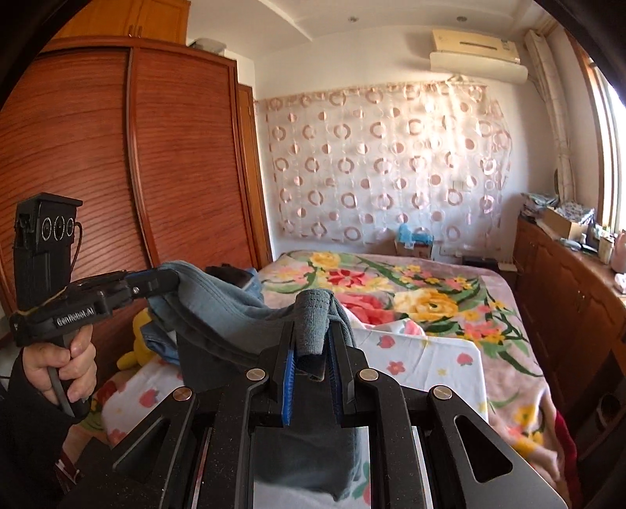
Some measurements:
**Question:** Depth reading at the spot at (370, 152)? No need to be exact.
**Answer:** ~1.9 m

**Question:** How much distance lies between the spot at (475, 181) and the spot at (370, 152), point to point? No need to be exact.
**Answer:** ~0.9 m

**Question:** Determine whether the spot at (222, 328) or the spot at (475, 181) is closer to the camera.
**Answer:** the spot at (222, 328)

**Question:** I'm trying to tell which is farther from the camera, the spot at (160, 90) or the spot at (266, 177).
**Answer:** the spot at (266, 177)

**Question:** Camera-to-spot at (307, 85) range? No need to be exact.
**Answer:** ~1.9 m

